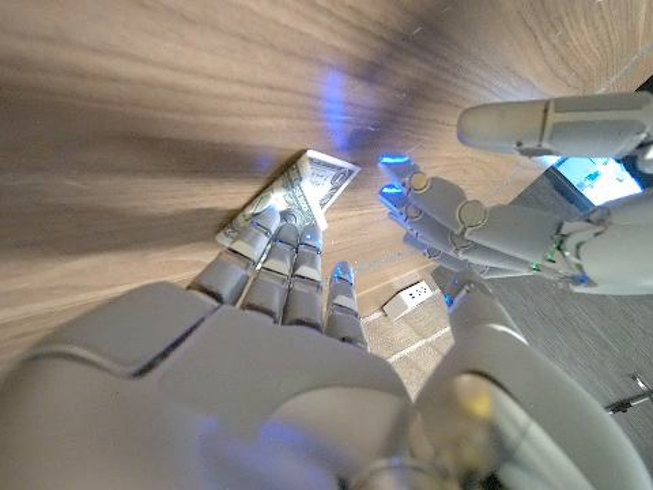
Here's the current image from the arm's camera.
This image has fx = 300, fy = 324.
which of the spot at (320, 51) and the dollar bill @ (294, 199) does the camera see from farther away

the dollar bill @ (294, 199)

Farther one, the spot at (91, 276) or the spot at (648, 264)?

the spot at (91, 276)

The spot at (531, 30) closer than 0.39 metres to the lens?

yes

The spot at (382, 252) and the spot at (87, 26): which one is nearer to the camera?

the spot at (87, 26)

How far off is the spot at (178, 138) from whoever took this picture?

0.120 metres

